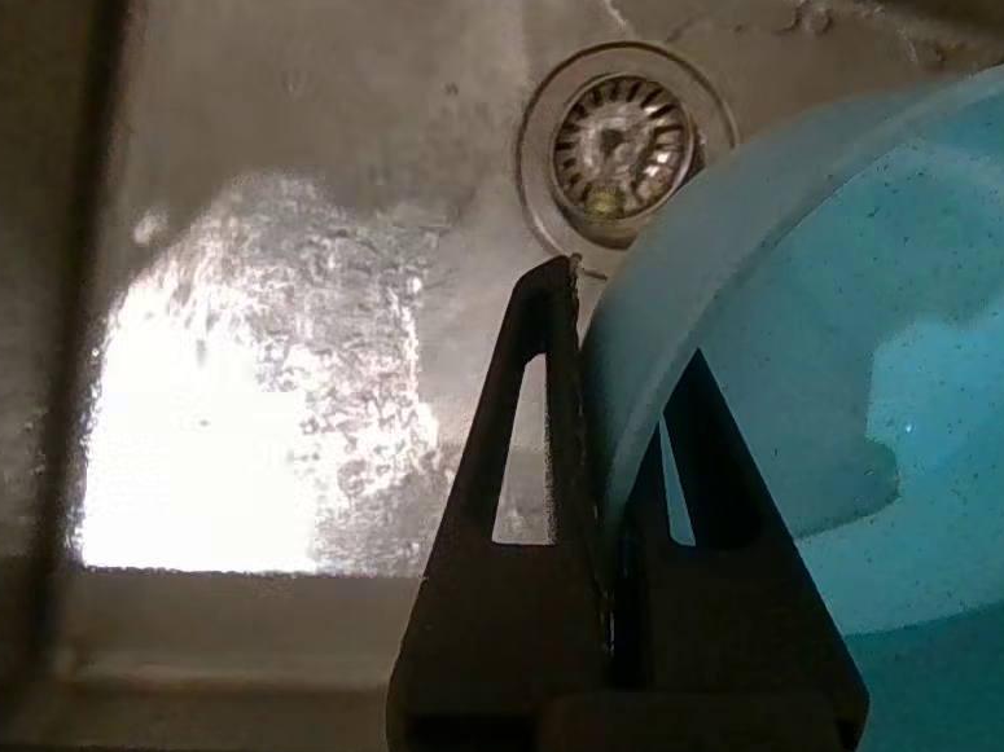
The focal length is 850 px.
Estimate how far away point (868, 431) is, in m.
0.156
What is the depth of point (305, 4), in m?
0.353
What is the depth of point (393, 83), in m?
0.367
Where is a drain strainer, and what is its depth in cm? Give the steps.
Pixel: (625, 130)
Edges: (533, 223), (685, 63)
Size in the image = sqrt((685 - 533)^2 + (223 - 63)^2) = 221 px
Actual size: about 10.8 cm
Distance from the camera = focal length * actual size / size in the image = 850 * 10.8 / 221 = 41.5 cm
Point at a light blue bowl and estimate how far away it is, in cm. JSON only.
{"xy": [987, 276], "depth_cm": 14.5}
